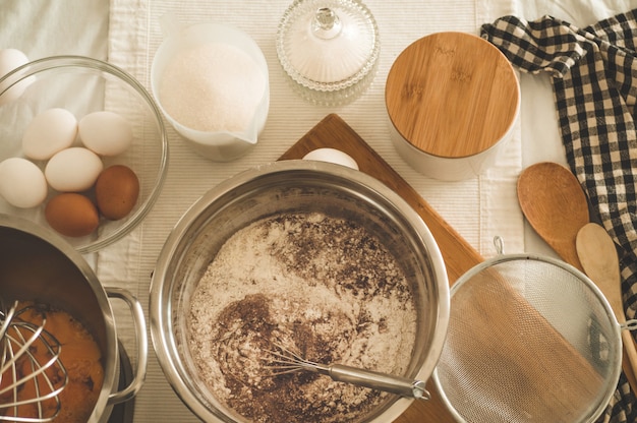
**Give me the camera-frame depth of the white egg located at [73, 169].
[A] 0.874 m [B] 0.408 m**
[A]

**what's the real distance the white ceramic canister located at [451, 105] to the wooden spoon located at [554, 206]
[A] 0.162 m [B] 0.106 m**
[A]

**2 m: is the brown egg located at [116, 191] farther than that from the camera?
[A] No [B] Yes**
[A]

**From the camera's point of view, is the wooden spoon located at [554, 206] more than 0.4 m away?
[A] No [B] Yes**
[B]

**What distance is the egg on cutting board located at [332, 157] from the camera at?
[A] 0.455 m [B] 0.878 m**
[B]

